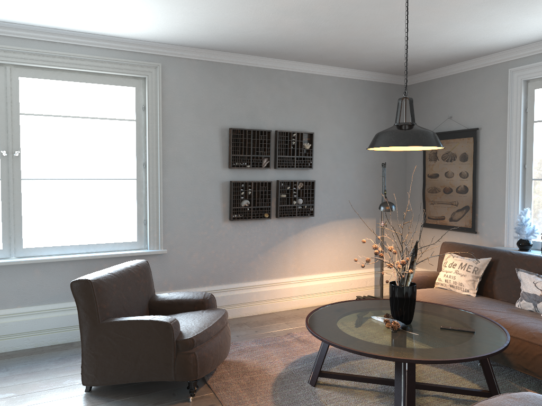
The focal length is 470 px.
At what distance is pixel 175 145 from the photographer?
181 inches

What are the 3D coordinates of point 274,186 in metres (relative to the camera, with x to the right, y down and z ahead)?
(0.04, -0.14, 5.13)

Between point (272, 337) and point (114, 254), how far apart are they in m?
1.63

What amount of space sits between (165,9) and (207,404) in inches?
111

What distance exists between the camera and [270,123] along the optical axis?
5075 millimetres

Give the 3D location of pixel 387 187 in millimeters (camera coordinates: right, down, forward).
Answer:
(1462, -157, 5878)

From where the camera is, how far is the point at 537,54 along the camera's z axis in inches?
175

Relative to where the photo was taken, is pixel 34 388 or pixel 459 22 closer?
pixel 34 388

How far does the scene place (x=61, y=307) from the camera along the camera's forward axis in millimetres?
4160

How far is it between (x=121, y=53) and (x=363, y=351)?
11.1 feet

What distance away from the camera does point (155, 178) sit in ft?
14.8

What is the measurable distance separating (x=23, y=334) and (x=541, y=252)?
4.66 m

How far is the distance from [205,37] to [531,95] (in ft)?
10.4

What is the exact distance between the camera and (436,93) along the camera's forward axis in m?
5.55

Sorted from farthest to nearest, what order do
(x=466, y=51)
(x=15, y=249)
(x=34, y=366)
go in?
(x=466, y=51), (x=15, y=249), (x=34, y=366)

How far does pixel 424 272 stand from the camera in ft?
15.1

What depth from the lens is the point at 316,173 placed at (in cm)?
538

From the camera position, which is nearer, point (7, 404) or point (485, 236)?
point (7, 404)

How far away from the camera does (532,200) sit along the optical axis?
4.57 m

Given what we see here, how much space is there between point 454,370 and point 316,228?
2257 millimetres

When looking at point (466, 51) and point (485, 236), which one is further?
point (485, 236)

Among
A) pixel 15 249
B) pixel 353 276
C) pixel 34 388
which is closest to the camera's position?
pixel 34 388

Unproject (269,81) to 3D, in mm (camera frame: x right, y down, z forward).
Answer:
(-20, -1279, 5047)
